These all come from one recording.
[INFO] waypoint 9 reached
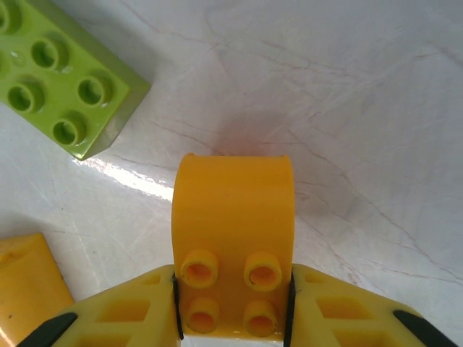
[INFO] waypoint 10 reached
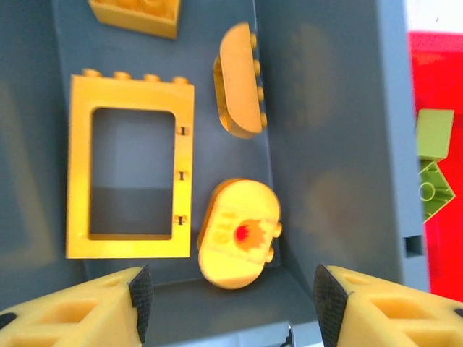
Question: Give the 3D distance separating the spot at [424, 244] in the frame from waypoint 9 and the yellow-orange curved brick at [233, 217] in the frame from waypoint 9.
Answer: Around 9.1cm.

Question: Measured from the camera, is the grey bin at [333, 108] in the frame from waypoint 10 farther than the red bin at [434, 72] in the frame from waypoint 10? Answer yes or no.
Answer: No.

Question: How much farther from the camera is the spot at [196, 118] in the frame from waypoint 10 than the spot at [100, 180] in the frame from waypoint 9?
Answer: 7.3cm.

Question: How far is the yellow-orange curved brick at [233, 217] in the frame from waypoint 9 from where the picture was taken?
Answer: Around 7.4cm.

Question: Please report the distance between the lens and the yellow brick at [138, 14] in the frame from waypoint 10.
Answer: Around 16.3cm.

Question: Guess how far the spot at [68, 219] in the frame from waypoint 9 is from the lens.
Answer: Around 12.5cm.

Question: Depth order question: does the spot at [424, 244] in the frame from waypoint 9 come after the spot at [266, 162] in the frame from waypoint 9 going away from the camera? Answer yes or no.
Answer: Yes.

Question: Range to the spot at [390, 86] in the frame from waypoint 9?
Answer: Around 9.7cm.

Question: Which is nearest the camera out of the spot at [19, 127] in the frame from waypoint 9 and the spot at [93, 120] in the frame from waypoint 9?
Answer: The spot at [93, 120] in the frame from waypoint 9.

